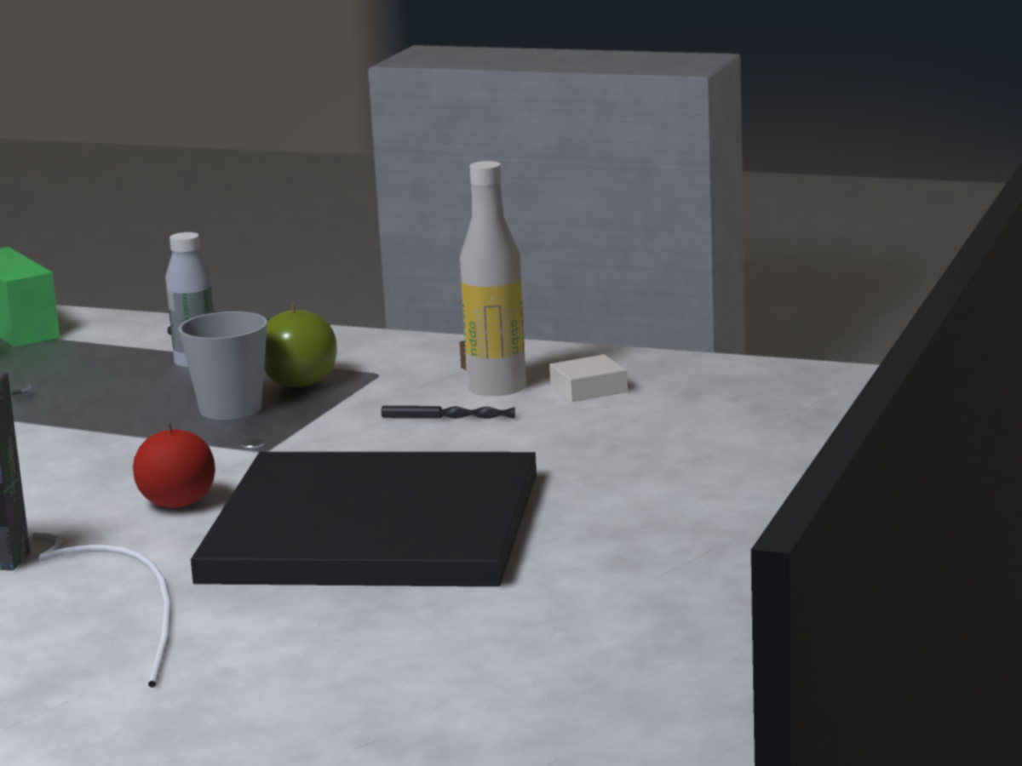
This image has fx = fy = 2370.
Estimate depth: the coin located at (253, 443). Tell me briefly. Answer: 227 centimeters from the camera.
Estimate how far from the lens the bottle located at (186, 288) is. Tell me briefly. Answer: That's 248 centimeters.
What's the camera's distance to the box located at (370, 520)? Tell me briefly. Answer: Close to 202 centimeters.
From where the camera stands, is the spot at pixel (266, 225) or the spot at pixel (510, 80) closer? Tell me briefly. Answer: The spot at pixel (510, 80) is nearer.
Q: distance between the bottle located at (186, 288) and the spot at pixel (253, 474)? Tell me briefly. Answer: About 40 centimeters apart.
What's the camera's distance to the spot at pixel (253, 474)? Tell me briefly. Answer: Maybe 213 centimeters.
